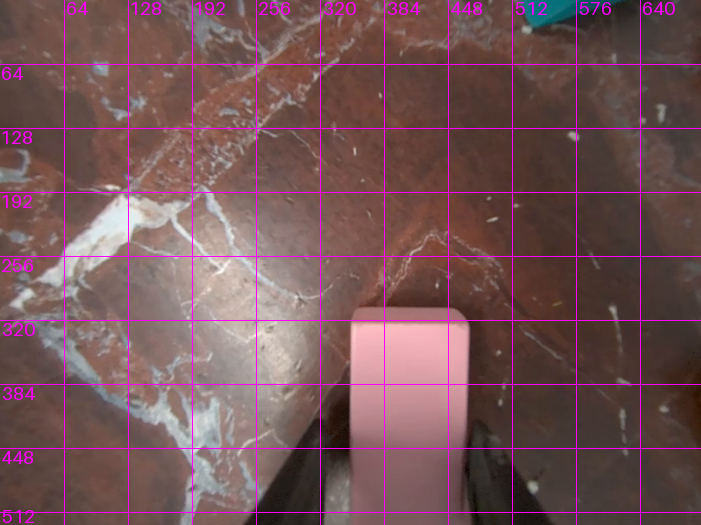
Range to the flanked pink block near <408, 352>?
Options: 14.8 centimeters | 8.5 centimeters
8.5 centimeters
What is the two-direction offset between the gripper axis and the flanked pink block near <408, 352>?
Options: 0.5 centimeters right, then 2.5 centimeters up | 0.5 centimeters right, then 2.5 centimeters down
0.5 centimeters right, then 2.5 centimeters up
